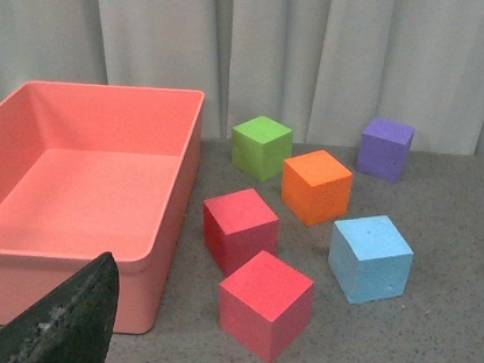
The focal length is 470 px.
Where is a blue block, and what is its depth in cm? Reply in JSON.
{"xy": [371, 255], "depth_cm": 43.6}
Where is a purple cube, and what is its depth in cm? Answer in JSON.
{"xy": [386, 139], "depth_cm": 62.9}
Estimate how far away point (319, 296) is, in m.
0.470
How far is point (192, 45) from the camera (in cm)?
65.8
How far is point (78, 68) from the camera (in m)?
0.695
